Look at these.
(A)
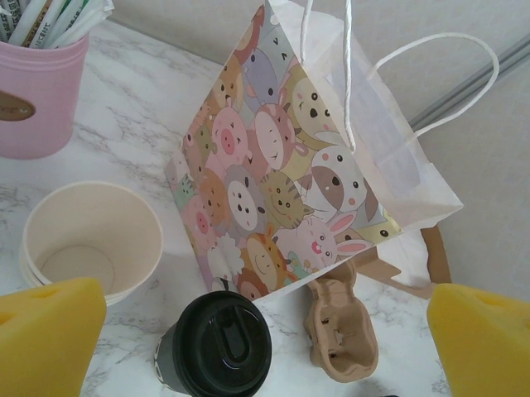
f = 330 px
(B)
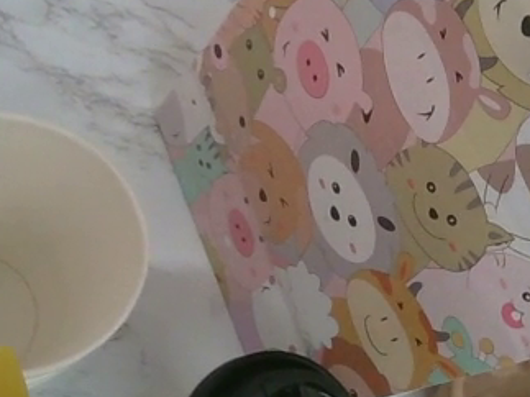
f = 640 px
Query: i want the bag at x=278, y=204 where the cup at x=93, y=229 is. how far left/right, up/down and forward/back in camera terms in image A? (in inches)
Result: left 6.5 inches, then down 0.9 inches, then forward 0.2 inches
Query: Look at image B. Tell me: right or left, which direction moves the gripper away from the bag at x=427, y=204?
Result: left
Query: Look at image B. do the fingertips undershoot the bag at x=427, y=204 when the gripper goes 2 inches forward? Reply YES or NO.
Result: YES
